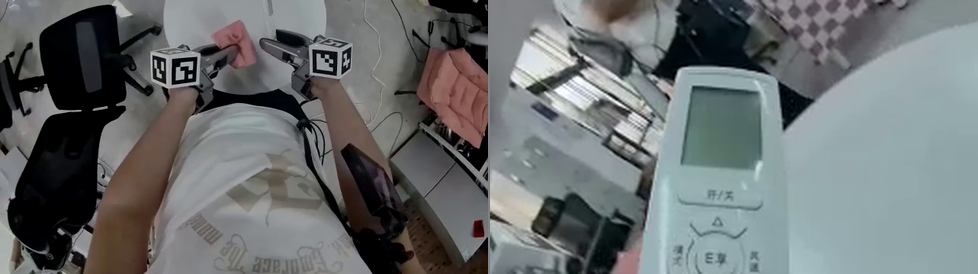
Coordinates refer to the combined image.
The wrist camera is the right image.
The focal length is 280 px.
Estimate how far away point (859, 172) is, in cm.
24.6
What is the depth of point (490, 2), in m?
2.221
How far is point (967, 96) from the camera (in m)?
0.181
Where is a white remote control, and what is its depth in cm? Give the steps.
Location: (709, 243)
Edges: (640, 258), (788, 262)
Apparent size = √((788 - 640)² + (262 - 258)²) = 148 px
Real size ≈ 5.1 cm
Distance from the camera = focal length × real size / apparent size = 280 × 5.1 / 148 = 9.6 cm
